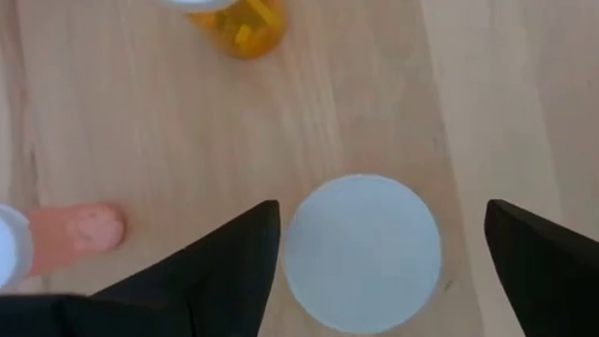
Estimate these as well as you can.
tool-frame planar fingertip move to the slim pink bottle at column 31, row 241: 11 centimeters left; 1 centimeter down
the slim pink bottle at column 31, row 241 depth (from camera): 12 centimeters
